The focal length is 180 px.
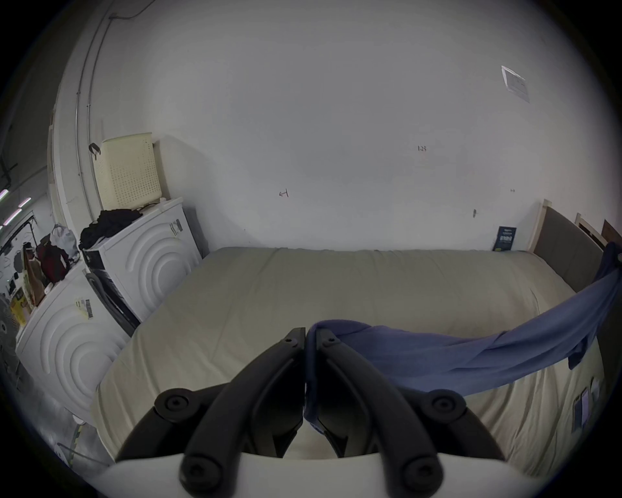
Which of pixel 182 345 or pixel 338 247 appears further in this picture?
pixel 338 247

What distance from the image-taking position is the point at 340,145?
27.71 inches

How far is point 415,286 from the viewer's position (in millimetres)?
585

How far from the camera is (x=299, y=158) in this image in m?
0.77

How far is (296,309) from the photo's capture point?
567 millimetres

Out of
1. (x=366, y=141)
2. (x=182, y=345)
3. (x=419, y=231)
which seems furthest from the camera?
(x=419, y=231)

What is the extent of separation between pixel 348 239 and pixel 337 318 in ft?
1.61

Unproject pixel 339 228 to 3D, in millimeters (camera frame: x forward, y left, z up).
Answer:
(902, -143, 105)

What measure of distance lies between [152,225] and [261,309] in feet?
2.31

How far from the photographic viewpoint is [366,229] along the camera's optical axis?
0.87m

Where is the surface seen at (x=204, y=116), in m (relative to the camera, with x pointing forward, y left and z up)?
(0.714, 0.576, 0.719)

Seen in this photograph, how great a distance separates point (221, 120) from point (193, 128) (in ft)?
0.70

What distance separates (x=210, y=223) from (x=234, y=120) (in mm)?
645

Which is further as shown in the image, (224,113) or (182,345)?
(224,113)

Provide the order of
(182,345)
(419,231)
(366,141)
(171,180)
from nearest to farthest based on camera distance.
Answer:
(182,345)
(366,141)
(419,231)
(171,180)

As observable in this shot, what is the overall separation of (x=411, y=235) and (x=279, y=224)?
687 mm

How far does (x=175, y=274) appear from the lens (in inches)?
32.79

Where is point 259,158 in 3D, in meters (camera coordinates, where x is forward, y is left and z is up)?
(0.802, 0.248, 0.440)

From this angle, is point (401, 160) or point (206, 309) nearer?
point (206, 309)

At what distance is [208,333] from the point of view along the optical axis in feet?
1.59

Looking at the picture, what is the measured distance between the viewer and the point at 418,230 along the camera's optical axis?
2.667ft

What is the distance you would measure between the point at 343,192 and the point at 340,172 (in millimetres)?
92

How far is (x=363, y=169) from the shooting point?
735 mm
